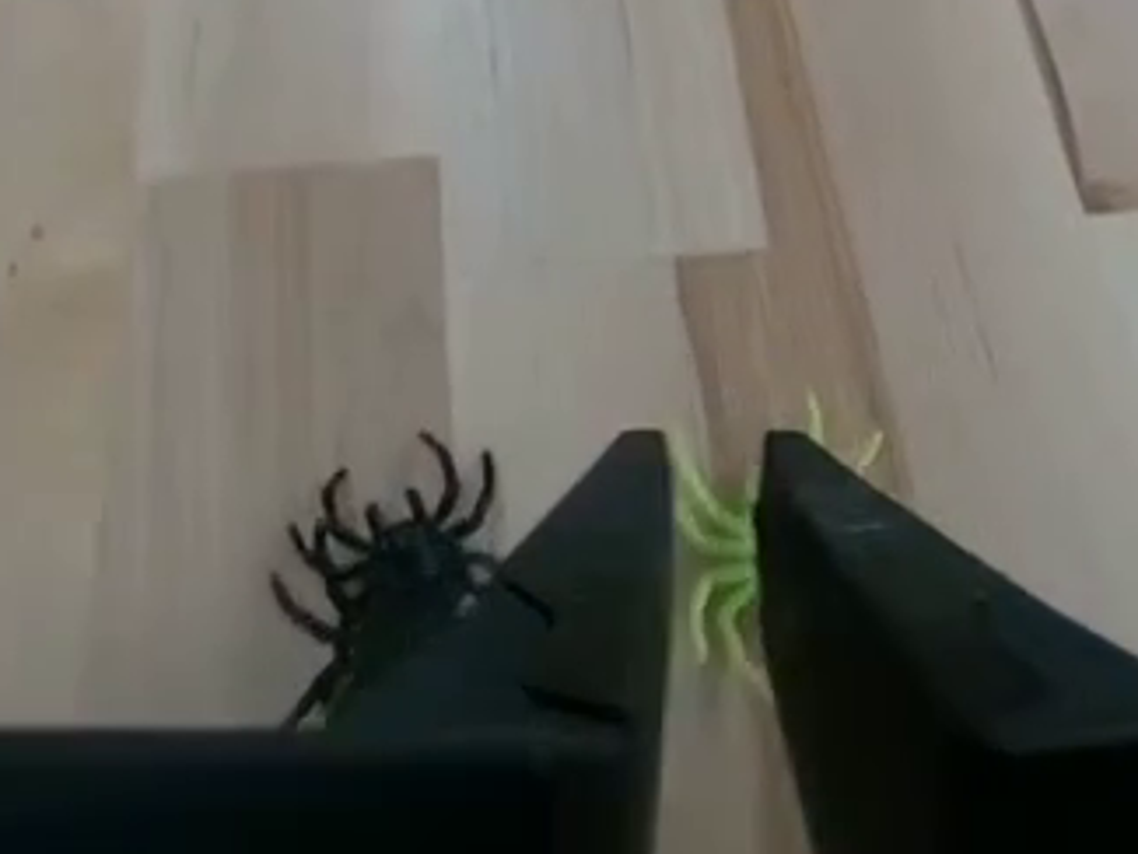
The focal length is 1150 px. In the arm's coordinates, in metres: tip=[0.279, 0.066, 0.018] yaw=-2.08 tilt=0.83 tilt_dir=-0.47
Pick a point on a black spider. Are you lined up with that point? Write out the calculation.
Black spider: pixel (379, 551)
Spot straight below the gripper: (725, 570)
Offset right in the image ≈ -0.041 m
Offset up in the image ≈ 0.001 m
Image right, in the arm's axes = (cos(yaw), sin(yaw)) = (cos(-2.08), sin(-2.08)) = (-0.487, -0.873)
Image up, in the arm's axes = (-sin(yaw), cos(yaw)) = (0.873, -0.487)
Move = offset right × image right + offset up × image up = -0.041 × (-0.487, -0.873) + 0.001 × (0.873, -0.487) = (0.021, 0.035) m
Target = tip + move = (0.279, 0.066) + (0.021, 0.035) = (0.300, 0.101) m
Distance to move = √(0.021² + 0.035²) = 0.041 m
Lined up (within 0.02 m)? 0.041 ≥ 0.02, so no
